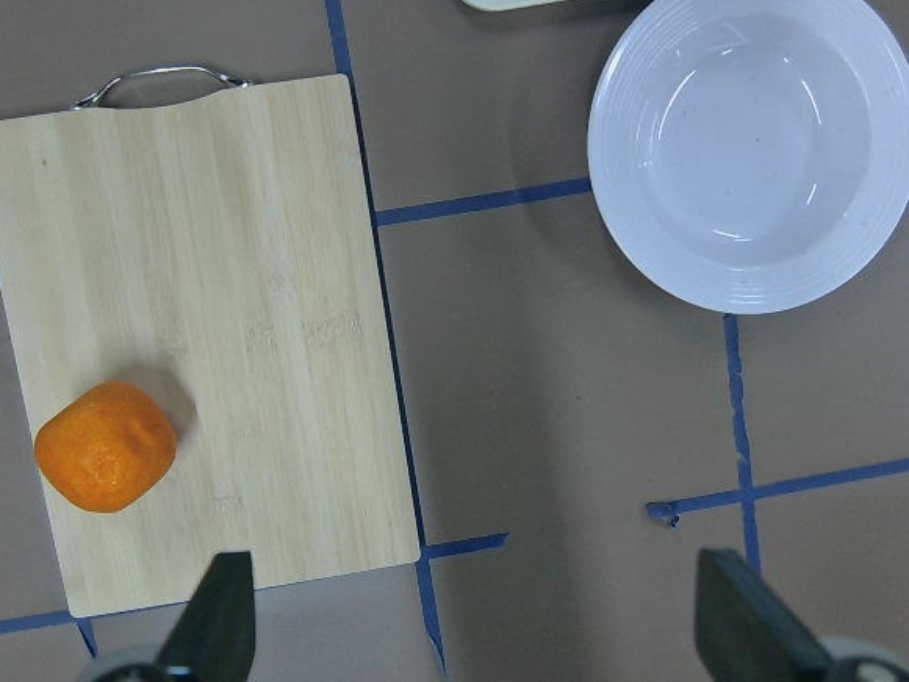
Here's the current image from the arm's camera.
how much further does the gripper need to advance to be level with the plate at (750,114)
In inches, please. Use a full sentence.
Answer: The approach depth from the fingertips to the plate at (750,114) is about 13.9 inches.
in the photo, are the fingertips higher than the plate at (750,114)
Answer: No.
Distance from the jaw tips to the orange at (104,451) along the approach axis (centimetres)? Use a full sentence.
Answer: Projected onto the approach axis, the distance from the fingertips to the orange at (104,451) comes to 24.9 centimetres.
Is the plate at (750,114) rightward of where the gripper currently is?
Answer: yes
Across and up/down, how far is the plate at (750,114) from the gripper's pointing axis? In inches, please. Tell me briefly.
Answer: Shift 8.4 inches right and 5.9 inches up.
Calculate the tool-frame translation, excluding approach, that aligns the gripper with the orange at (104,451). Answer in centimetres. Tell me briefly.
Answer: You'd move 19.1 centimetres left and 5.2 centimetres down.
